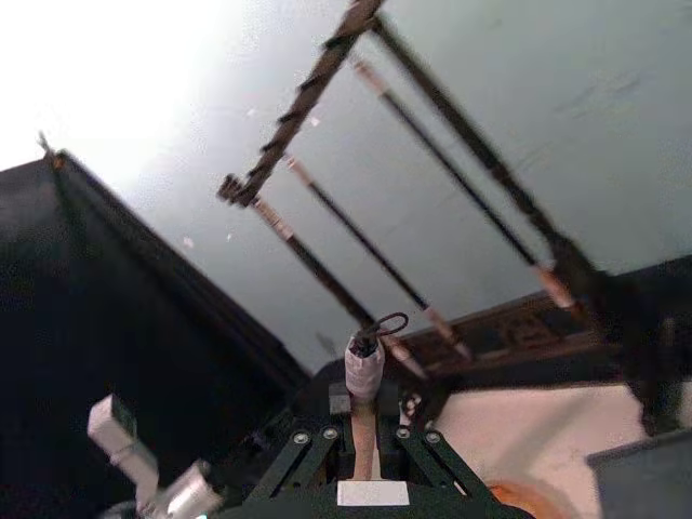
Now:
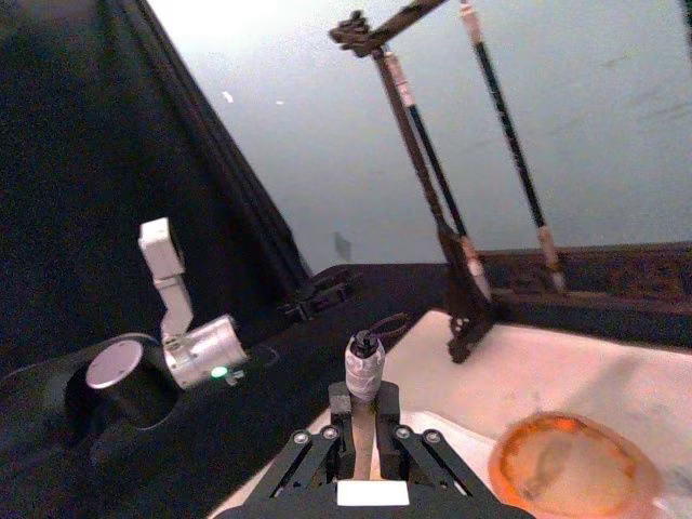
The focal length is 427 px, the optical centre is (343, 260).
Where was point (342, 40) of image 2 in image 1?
[227, 197]
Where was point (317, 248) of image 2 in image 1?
[309, 350]
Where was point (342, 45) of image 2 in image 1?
[230, 200]
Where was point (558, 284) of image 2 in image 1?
[464, 353]
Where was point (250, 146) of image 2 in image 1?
[221, 277]
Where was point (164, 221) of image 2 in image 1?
[109, 401]
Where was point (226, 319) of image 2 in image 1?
[195, 468]
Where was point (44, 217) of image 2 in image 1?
[47, 403]
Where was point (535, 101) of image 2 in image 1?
[414, 186]
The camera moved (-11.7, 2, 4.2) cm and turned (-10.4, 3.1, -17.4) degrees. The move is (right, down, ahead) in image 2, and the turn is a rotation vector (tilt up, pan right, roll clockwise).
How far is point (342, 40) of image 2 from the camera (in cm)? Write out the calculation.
In image 1: (227, 197)
Lens distortion: small
Corrected for the turn = (227, 197) rotated by (10.4, -3.1, 17.4) degrees = (233, 76)
Shift in x = 233 - 342 = -109 px
Pixels from centre = 233 - 343 = -110 px
Depth = (focal length * move right - pixels from centre * move ahead) / shift = (427 * (-11.7) - (-110) * 4.2) / (-109) = (-4995.9 - (-462)) / (-109) = -4533.9 / (-109) = 41.6 cm
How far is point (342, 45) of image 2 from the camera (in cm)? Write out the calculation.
In image 1: (230, 200)
Lens distortion: small
Corrected for the turn = (230, 200) rotated by (10.4, -3.1, 17.4) degrees = (236, 80)
Shift in x = 236 - 342 = -106 px
Pixels from centre = 236 - 343 = -107 px
Depth = (focal length * move right - pixels from centre * move ahead) / shift = (427 * (-11.7) - (-107) * 4.2) / (-106) = (-4995.9 - (-449.4)) / (-106) = -4546.5 / (-106) = 42.9 cm
